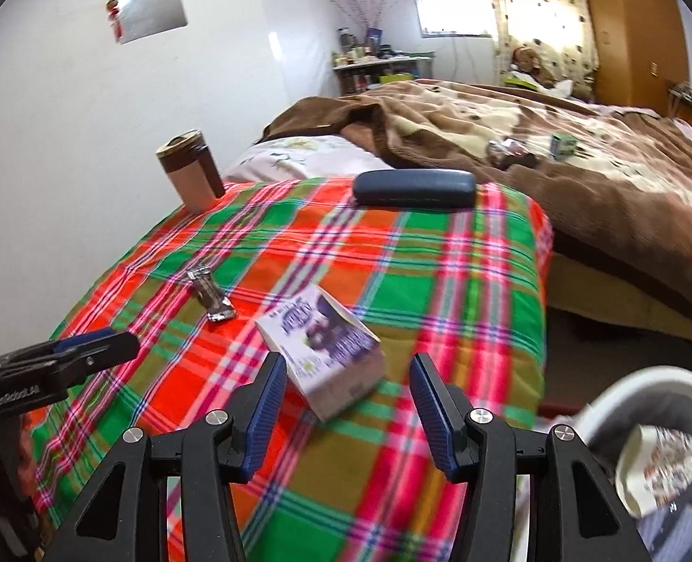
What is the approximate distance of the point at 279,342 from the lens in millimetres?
165

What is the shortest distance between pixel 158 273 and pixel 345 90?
2.403m

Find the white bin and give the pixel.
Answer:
(660,386)

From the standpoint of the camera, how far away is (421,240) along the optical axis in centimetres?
26.9

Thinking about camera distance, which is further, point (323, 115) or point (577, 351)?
point (323, 115)

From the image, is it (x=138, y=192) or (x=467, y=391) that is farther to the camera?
(x=138, y=192)

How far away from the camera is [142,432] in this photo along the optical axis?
0.202 feet

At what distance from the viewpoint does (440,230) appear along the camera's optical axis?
0.274m

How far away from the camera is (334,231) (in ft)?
1.017

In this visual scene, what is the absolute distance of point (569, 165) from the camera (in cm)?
47.2

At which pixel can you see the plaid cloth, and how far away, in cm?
(429, 275), 23.3 cm

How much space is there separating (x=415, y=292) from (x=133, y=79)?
4.620ft

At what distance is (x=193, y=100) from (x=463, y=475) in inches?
62.40

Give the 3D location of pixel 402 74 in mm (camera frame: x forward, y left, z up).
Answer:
(1823, -429, 1572)

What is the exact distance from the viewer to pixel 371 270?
0.254m

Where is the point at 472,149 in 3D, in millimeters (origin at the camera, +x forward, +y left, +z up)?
(596, -294, 306)

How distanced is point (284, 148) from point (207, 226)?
1.390 ft

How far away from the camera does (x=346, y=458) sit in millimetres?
141

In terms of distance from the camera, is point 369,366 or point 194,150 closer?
point 369,366

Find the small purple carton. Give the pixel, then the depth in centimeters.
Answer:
(321,350), 15.5 centimeters
